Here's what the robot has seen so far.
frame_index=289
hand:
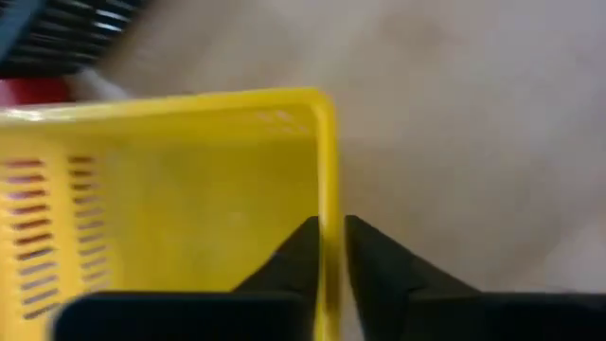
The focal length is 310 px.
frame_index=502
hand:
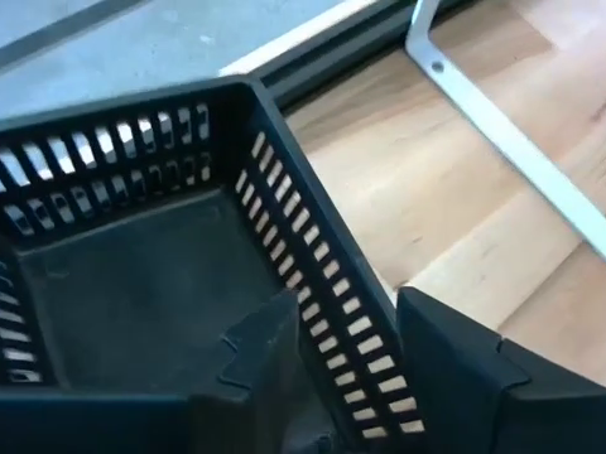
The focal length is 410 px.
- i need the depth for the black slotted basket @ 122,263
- about 16.5 centimetres
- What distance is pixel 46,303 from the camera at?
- about 15.6 centimetres
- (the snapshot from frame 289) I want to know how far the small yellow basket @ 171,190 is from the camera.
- about 14.6 centimetres
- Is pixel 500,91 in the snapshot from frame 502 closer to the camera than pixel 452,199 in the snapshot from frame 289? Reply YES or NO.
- NO
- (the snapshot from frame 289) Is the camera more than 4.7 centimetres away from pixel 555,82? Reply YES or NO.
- YES
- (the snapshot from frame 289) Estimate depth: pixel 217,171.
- about 14.0 centimetres
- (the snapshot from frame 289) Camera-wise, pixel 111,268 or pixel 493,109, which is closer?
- pixel 493,109
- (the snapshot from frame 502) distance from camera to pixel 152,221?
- about 17.1 centimetres
